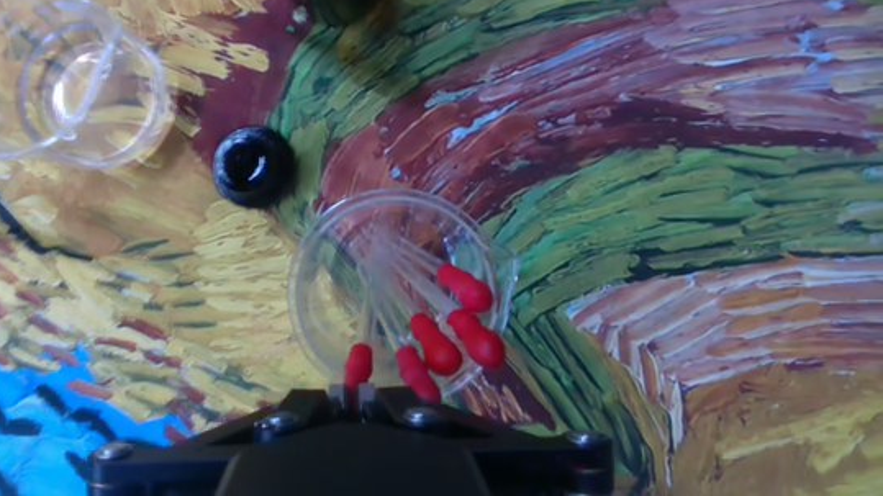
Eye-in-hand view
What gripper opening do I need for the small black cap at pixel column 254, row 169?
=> 4.2 cm.
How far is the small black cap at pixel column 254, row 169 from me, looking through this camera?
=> 38.3 cm.
